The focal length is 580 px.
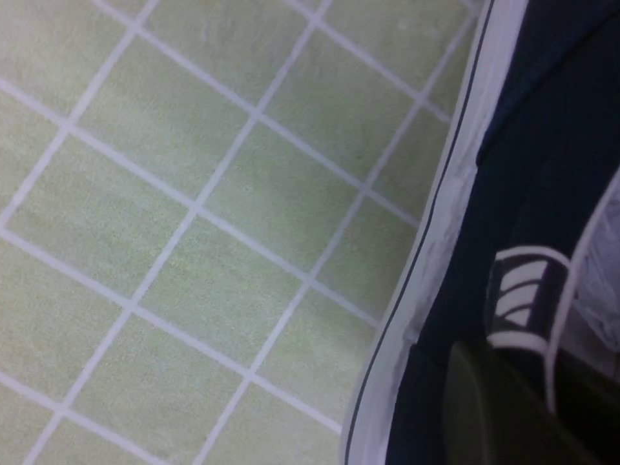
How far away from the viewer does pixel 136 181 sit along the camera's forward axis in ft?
0.631

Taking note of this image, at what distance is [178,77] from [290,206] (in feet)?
0.191

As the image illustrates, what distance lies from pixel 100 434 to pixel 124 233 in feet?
0.221

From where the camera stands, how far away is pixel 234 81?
0.201 meters

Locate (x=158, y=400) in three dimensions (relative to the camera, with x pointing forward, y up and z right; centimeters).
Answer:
(19.5, -5.7, -5.1)

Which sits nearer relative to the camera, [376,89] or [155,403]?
[155,403]

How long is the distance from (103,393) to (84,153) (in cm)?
8.0

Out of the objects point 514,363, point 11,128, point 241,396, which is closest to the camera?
point 514,363

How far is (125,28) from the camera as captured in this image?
0.191 metres

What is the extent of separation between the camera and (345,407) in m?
0.215

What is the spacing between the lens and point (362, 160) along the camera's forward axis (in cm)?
21.5

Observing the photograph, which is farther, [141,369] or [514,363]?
[141,369]

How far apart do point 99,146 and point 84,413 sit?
0.088 m

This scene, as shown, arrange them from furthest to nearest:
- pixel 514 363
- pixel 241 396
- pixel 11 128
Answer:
pixel 241 396
pixel 11 128
pixel 514 363

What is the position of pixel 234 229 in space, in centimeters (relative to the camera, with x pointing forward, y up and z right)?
(20.2, 0.1, -2.6)

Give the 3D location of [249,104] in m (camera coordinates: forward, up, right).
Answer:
(0.203, 0.045, -0.021)

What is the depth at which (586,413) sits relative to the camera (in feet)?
0.309

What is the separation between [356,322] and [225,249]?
0.182ft

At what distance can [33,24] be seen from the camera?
0.182m

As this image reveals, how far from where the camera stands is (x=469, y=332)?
5.28 inches

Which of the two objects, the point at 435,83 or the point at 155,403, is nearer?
the point at 155,403

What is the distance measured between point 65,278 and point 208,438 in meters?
0.073

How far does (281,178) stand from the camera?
20.7 centimetres
